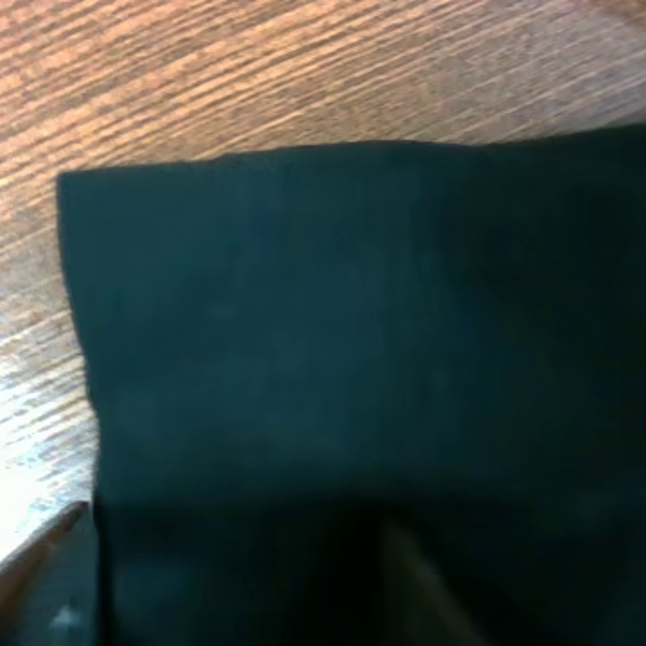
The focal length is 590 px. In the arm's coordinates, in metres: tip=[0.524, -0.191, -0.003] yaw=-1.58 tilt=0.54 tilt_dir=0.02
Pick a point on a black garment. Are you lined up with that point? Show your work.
Black garment: at (460, 340)
Spot straight below the gripper: (238, 528)
Offset right in the picture ≈ 0.037 m
Offset up in the picture ≈ 0.032 m
Picture right, in the arm's axes = (cos(yaw), sin(yaw)) = (cos(-1.58), sin(-1.58)) = (-0.009, -1.000)
Picture up, in the arm's axes = (-sin(yaw), cos(yaw)) = (1.000, -0.009)
Move = offset right × picture right + offset up × picture up = 0.037 × (-0.009, -1.000) + 0.032 × (1.000, -0.009) = (0.032, -0.037) m
Goal = tip + move = (0.524, -0.191) + (0.032, -0.037) = (0.556, -0.228) m
Distance to move = √(0.032² + (-0.037)²) = 0.049 m
Lined up (within 0.02 m)? 0.049 ≥ 0.02, so no
